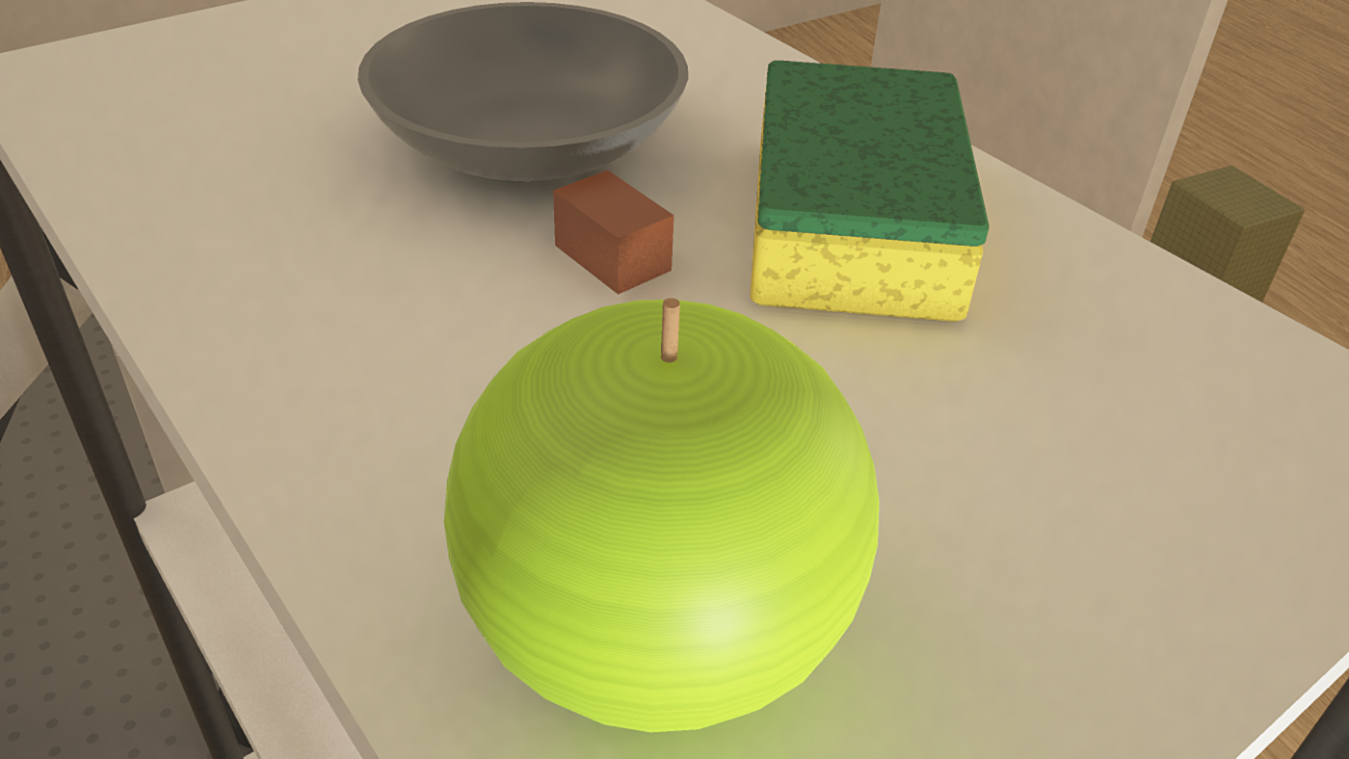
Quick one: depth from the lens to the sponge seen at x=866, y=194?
281 mm.

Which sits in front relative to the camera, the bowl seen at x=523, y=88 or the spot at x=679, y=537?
The spot at x=679, y=537.

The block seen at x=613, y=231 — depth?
286 mm.

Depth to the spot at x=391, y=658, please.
207 mm.

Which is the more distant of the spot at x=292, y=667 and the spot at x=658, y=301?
The spot at x=292, y=667.

